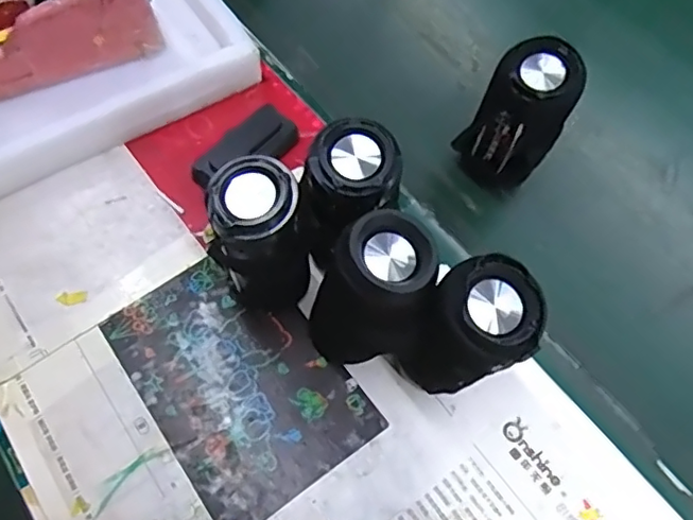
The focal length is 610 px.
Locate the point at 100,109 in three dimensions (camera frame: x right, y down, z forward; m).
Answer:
(-0.221, -0.135, 0.520)

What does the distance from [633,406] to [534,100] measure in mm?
251

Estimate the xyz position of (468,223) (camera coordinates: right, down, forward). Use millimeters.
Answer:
(111, -35, 582)

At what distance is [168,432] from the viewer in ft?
1.497

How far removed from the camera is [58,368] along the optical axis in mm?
467

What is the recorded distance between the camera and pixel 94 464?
17.29 inches

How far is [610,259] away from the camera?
22.57 inches

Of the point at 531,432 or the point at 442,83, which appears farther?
the point at 442,83

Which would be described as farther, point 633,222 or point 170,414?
point 633,222

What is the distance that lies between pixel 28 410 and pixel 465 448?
33.4 cm

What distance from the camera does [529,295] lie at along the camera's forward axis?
1.242 feet

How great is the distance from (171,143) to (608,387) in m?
0.439

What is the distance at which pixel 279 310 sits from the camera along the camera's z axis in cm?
50.4

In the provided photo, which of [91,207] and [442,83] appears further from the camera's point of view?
[442,83]

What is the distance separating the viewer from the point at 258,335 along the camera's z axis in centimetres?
51.3

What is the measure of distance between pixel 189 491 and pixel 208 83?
36.2 centimetres

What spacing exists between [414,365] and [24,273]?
0.339m

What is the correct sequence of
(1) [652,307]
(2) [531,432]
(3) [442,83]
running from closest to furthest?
1. (2) [531,432]
2. (1) [652,307]
3. (3) [442,83]

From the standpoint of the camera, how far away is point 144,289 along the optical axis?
0.503 meters

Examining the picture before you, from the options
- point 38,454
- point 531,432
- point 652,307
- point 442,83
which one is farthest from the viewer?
point 442,83

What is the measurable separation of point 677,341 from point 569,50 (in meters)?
0.259

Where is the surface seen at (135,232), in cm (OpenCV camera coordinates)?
(-18.8, -2.4, 52.4)

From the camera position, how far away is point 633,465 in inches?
19.10
